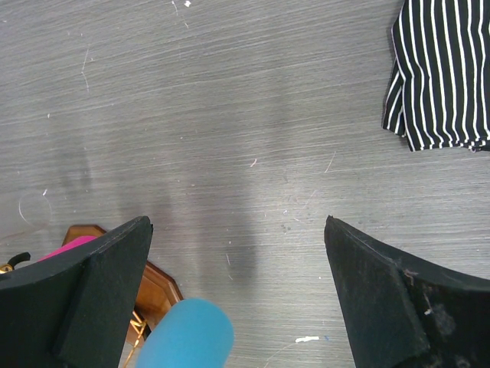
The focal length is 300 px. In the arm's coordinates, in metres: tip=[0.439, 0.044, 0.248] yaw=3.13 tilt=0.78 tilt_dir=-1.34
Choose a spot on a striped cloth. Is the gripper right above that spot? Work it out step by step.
Striped cloth: pixel (438, 100)
Going straight down, the gripper lands at: (283, 179)
Gap right in the picture ≈ 0.158 m
Gap up in the picture ≈ 0.087 m
Picture right, in the arm's axes = (cos(yaw), sin(yaw)) = (cos(3.13), sin(3.13)) = (-1.000, 0.012)
Picture up, in the arm's axes = (-sin(yaw), cos(yaw)) = (-0.012, -1.000)
Move = gap right × picture right + gap up × picture up = 0.158 × (-1.000, 0.012) + 0.087 × (-0.012, -1.000) = (-0.159, -0.085) m
New position = tip + move = (0.439, 0.044) + (-0.159, -0.085) = (0.280, -0.041) m
Length of the move = √((-0.159)² + (-0.085)²) = 0.180 m
Lined up (within 0.02 m)? 0.180 ≥ 0.02, so no
